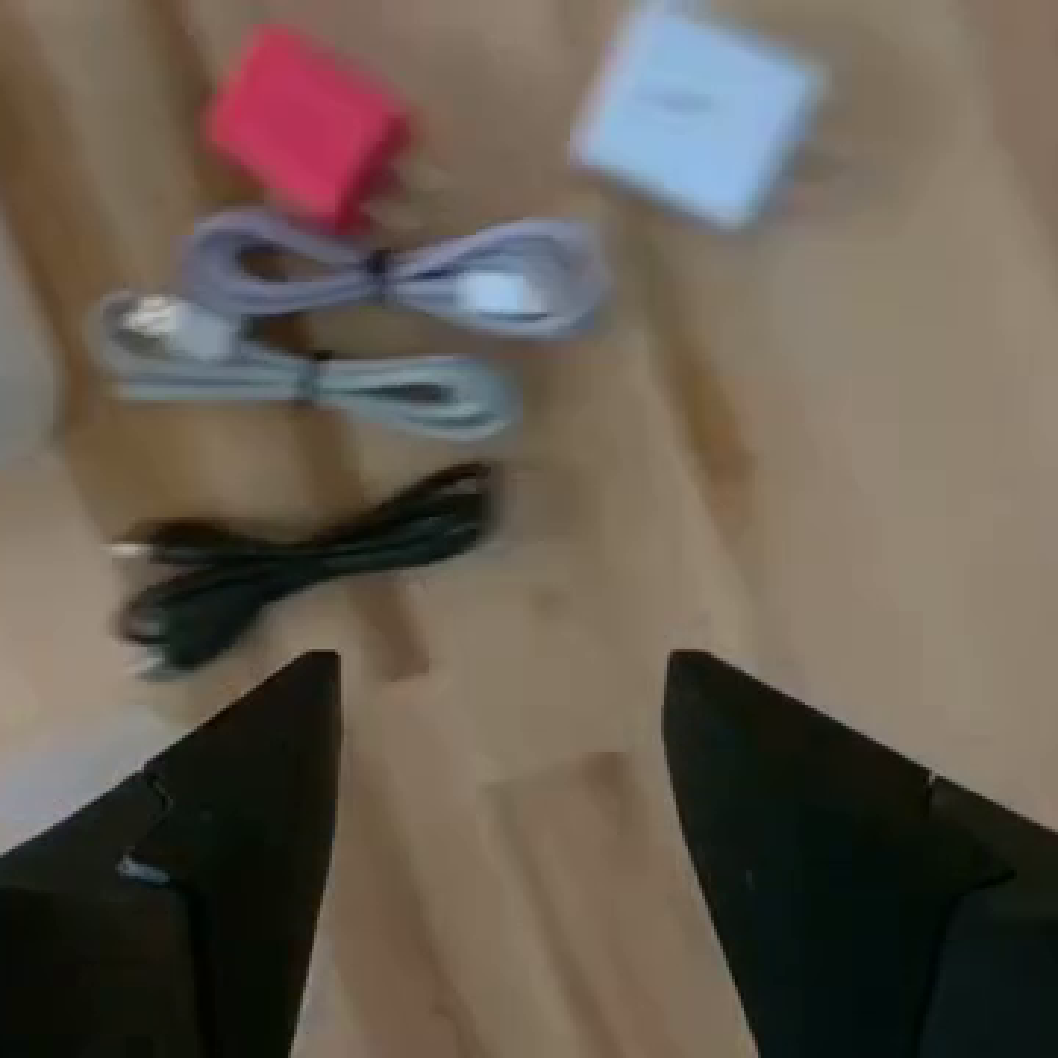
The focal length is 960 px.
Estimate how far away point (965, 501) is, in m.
0.259
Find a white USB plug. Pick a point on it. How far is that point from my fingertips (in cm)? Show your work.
Where the fingertips would meet: at (524, 703), depth ~ 11.0 cm
White USB plug: at (706, 92), depth ~ 21.9 cm
Ahead = object depth - fingertip depth = 21.9 - 11.0 = 10.9 cm
Right of the fingertips ~ 5.3 cm
Down from the fingertips ~ -12.2 cm
Total distance = sqrt(ahead**2 + right**2 + down**2) = sqrt(10.9**2 + 5.3**2 + (-12.2)**2) = 17.2 cm
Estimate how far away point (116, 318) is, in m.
0.271
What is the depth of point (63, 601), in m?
0.303
